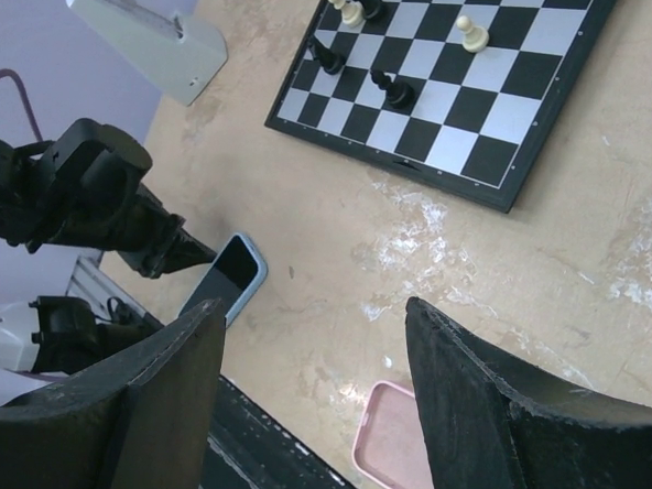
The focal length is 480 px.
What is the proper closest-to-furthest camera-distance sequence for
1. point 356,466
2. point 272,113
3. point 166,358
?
1. point 166,358
2. point 356,466
3. point 272,113

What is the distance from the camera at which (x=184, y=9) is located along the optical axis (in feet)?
2.723

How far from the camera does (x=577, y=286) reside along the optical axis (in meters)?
0.330

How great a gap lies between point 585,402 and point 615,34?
1.228 ft

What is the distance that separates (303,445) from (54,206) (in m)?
0.308

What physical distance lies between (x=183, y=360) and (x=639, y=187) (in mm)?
329

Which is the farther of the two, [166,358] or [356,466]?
[356,466]

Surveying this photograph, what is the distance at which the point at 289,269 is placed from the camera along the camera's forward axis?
510mm

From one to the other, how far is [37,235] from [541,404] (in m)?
0.449

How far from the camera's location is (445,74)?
0.414 m

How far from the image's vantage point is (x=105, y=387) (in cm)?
7.8

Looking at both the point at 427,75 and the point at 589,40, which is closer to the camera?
the point at 589,40

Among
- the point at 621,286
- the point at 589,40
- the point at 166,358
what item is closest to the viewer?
the point at 166,358

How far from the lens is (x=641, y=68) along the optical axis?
33.6 cm

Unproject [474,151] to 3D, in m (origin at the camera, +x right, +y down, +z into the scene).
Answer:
(0.117, -0.073, 0.380)

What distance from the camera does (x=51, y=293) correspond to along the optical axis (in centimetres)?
82.2

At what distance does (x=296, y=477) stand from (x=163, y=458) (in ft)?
1.277

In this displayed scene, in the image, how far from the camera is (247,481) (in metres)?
0.470

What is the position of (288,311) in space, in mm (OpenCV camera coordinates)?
(-40, 69, 498)

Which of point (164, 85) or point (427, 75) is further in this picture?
point (164, 85)

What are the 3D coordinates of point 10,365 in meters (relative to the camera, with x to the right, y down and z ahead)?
(-0.342, 0.130, 0.504)

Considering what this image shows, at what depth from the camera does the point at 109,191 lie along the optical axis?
1.336ft

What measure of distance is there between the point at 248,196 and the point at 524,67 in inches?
13.23
